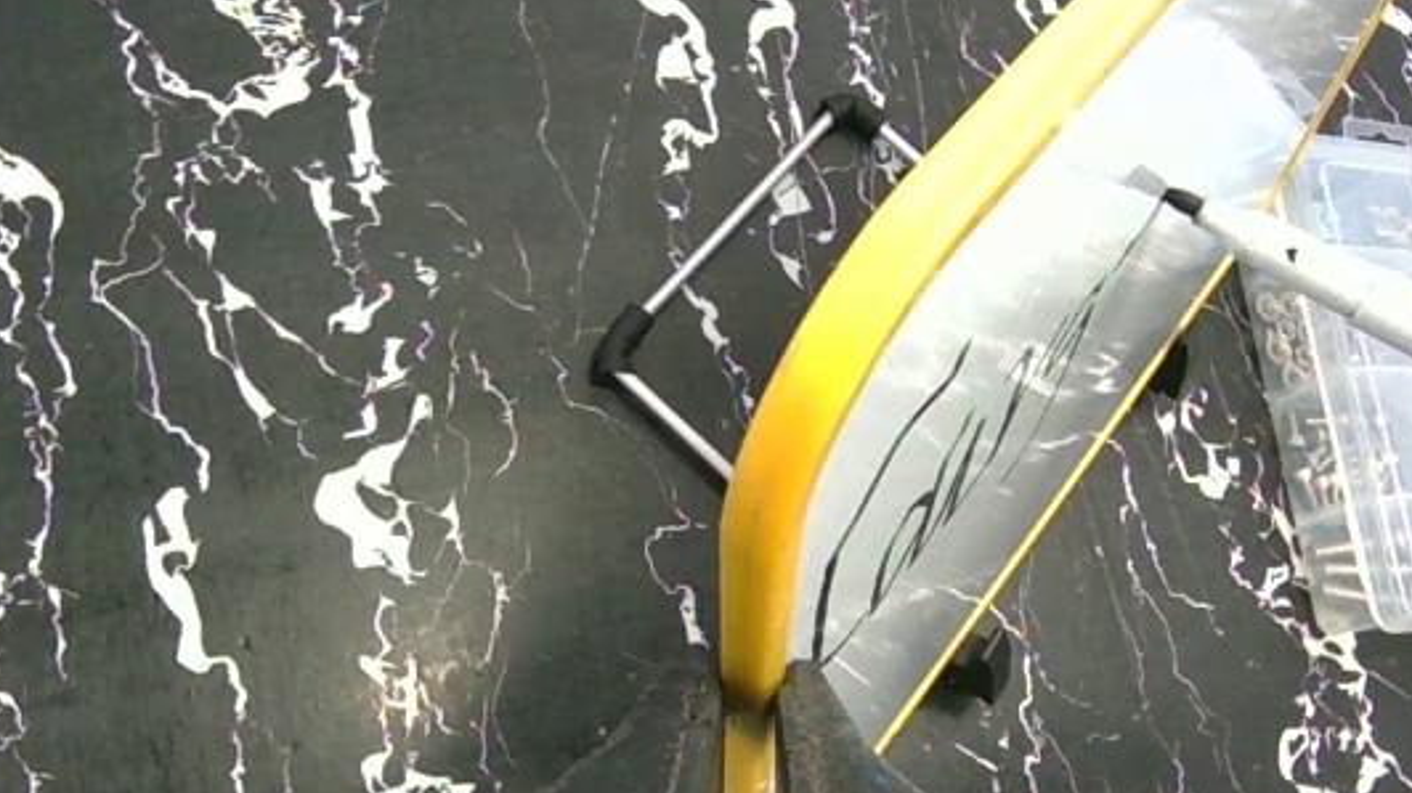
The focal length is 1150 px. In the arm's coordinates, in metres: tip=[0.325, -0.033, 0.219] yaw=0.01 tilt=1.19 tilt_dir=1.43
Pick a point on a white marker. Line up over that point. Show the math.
White marker: pixel (1408, 314)
Where the gripper would land: (502, 779)
Offset right in the image: about 0.102 m
Offset up in the image: about 0.060 m
Image right, in the arm's axes = (cos(yaw), sin(yaw)) = (cos(0.01), sin(0.01)) = (1.000, 0.010)
Image up, in the arm's axes = (-sin(yaw), cos(yaw)) = (-0.010, 1.000)
Move = offset right * image right + offset up * image up = 0.102 * (1.000, 0.010) + 0.060 * (-0.010, 1.000) = (0.101, 0.061) m
New position = tip + move = (0.325, -0.033) + (0.101, 0.061) = (0.426, 0.028) m
Length of the move = sqrt(0.101^2 + 0.061^2) = 0.118 m
Lined up before moving (within 0.02 m)? 0.118 >= 0.02, so no
